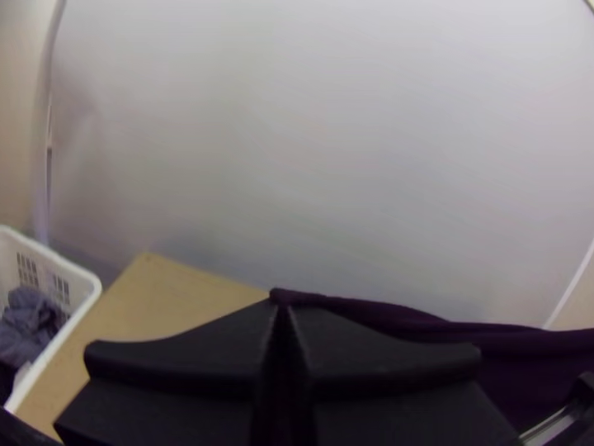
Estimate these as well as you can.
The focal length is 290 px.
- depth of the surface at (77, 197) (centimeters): 57.4
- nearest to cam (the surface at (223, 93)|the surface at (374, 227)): surface at (223, 93)
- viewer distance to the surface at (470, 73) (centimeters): 48.7
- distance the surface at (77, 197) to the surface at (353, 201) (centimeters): 68.6
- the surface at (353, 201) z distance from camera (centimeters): 60.8
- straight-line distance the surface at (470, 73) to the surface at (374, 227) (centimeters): 43.3
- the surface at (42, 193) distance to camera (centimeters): 55.9
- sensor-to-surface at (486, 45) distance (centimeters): 45.2
